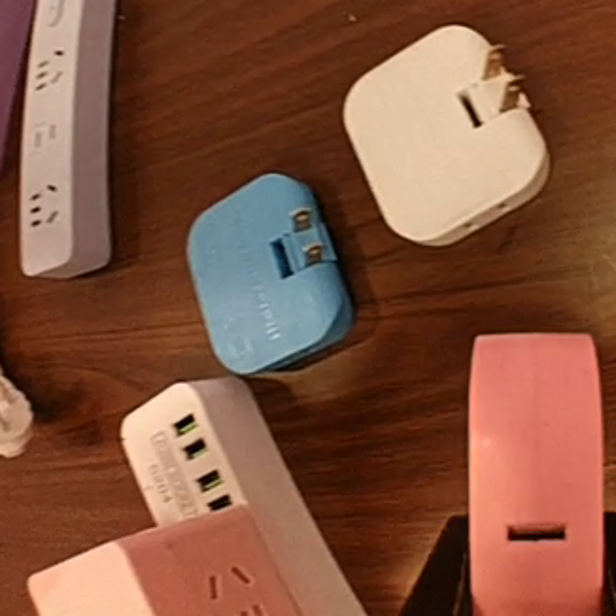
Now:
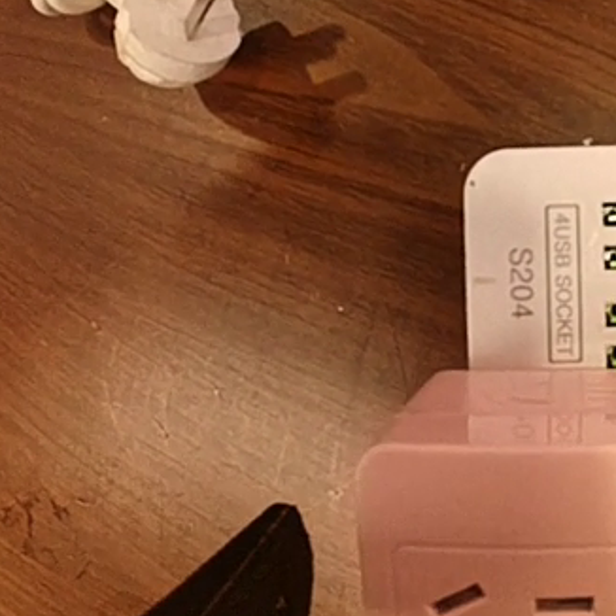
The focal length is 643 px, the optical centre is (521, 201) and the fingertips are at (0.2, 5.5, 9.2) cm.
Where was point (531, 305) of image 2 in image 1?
[169, 493]
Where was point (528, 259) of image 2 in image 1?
[157, 469]
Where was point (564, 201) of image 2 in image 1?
[157, 431]
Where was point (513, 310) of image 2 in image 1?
[163, 499]
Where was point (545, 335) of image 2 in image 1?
[178, 507]
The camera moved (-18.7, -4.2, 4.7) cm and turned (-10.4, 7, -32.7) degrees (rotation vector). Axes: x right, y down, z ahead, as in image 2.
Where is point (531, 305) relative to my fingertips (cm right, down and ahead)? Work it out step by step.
In image 1: (169, 493)
Lens distortion: too large to triangulate
Depth by eye: about 13.6 cm
Right of the camera = (x - centre x) * depth / focal length = (531 - 521) * 13.6 / 643 = 0.2 cm
Down from the camera = (y - centre y) * depth / focal length = (305 - 201) * 13.6 / 643 = 2.2 cm
From the fingertips = (right, down, depth) - fingertips = (0.2, 2.2, 13.6) - (0.2, 5.5, 9.2) = (0.0, -3.3, 4.4) cm
Between the fingers? no
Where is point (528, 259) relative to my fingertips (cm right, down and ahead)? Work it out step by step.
In image 1: (157, 469)
Lens distortion: too large to triangulate
Depth by eye: about 13.7 cm
Right of the camera = (x - centre x) * depth / focal length = (528 - 521) * 13.7 / 643 = 0.1 cm
Down from the camera = (y - centre y) * depth / focal length = (259 - 201) * 13.7 / 643 = 1.2 cm
From the fingertips = (right, down, depth) - fingertips = (0.1, 1.2, 13.7) - (0.2, 5.5, 9.2) = (-0.1, -4.3, 4.5) cm
Between the fingers? no
